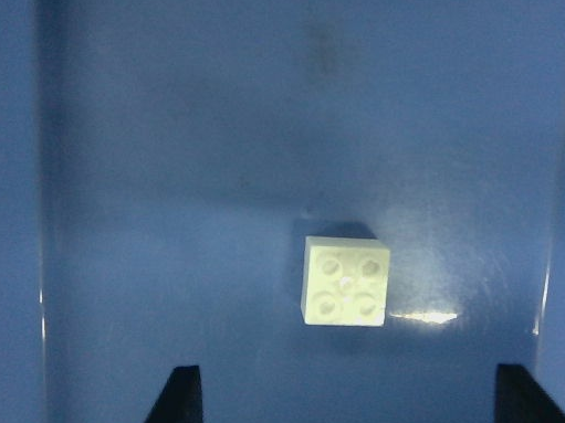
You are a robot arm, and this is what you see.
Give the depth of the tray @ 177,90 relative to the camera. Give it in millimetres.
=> ~235 mm.
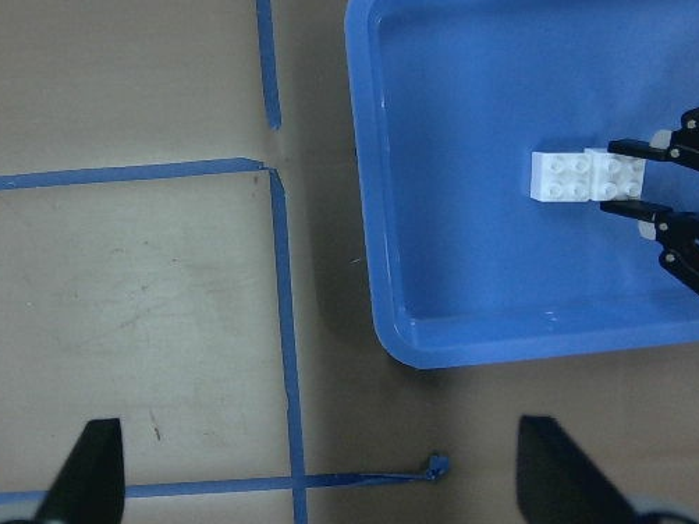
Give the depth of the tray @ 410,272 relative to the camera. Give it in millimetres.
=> ~457 mm.
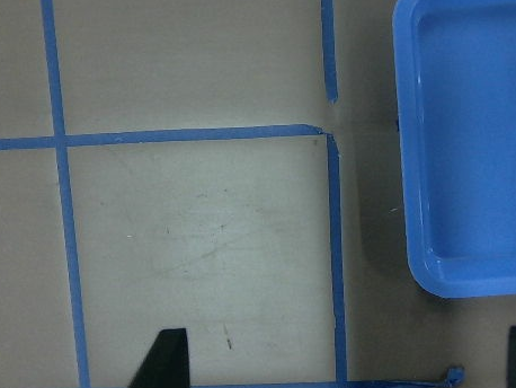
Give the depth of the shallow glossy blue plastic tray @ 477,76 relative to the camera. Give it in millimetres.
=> ~446 mm.
